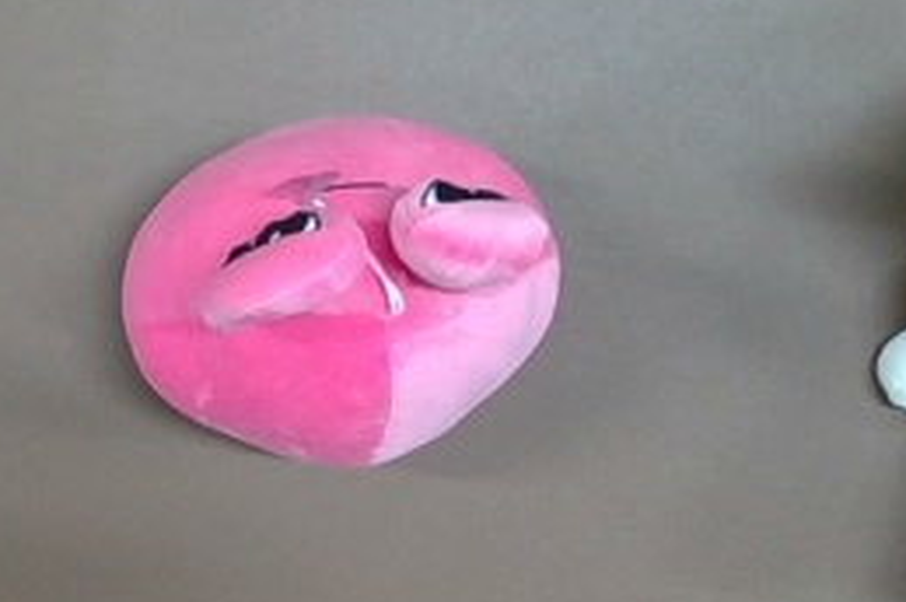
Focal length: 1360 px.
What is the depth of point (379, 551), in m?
0.69
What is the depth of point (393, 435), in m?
0.56
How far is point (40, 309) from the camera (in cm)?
66.8
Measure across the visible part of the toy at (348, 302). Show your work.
Real span ≈ 14.6 cm
Endpoints: (264, 133), (418, 442)
Span in the image = √((418 - 264)² + (442 - 133)²) = 345 px
